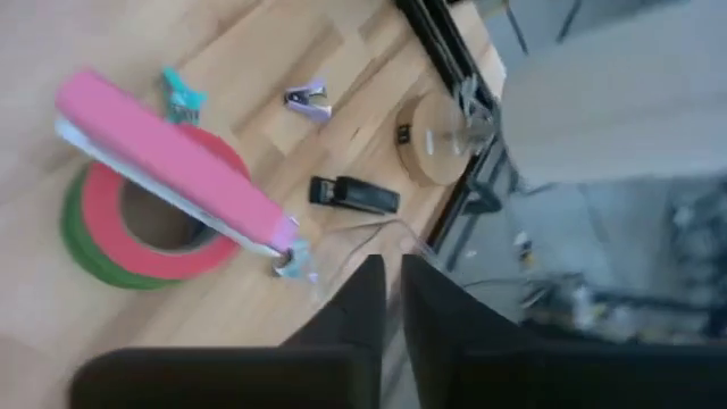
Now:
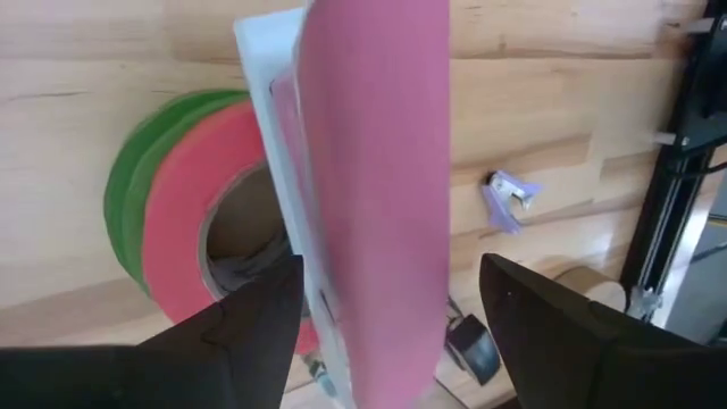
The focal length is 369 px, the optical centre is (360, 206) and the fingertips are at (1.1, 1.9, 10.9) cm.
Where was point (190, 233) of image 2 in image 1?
[123, 231]
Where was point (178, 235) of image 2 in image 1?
[117, 235]
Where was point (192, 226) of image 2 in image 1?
[121, 227]
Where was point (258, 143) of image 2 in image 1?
[114, 173]
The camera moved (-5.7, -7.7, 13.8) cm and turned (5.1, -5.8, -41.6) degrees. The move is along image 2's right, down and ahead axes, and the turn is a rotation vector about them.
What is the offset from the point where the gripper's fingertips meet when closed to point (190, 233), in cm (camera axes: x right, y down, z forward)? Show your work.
In image 1: (123, 231)
Lens distortion: small
Corrected for the turn = (123, 231) rotated by (-5.1, 5.8, 41.6) degrees = (201, 118)
Parallax in y = 118 - 233 = -115 px
Pixels from centre = 118 - 206 = -88 px
Depth = (focal length * move down - pixels from centre * move ahead) / parallax = (369 * (-7.7) - (-88) * 13.8) / (-115) = (-2841.3 - (-1214.4)) / (-115) = -1626.9 / (-115) = 14.1 cm
Right of the camera = (x - centre x) * depth / focal length = (190 - 360) * 14.1 / 369 = -6.5 cm
Down from the camera = (y - centre y) * depth / focal length = (233 - 206) * 14.1 / 369 = 1.0 cm
Offset = (right, down, depth) - fingertips = (-6.5, 1.0, 14.1) - (1.1, 1.9, 10.9) = (-7.6, -0.9, 3.2) cm
If I closed now, would that point be between the fingertips? no
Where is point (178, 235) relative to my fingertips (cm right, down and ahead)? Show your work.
In image 1: (117, 235)
Lens distortion: small
Corrected for the turn = (117, 235) rotated by (-5.1, 5.8, 41.6) degrees = (194, 117)
Parallax in y = 117 - 235 = -118 px
Pixels from centre = 117 - 206 = -89 px
Depth = (focal length * move down - pixels from centre * move ahead) / parallax = (369 * (-7.7) - (-89) * 13.8) / (-118) = (-2841.3 - (-1228.2)) / (-118) = -1613.1 / (-118) = 13.7 cm
Right of the camera = (x - centre x) * depth / focal length = (178 - 360) * 13.7 / 369 = -6.8 cm
Down from the camera = (y - centre y) * depth / focal length = (235 - 206) * 13.7 / 369 = 1.1 cm
Offset = (right, down, depth) - fingertips = (-6.8, 1.1, 13.7) - (1.1, 1.9, 10.9) = (-7.9, -0.8, 2.8) cm
If I closed now, would that point be between the fingertips? no
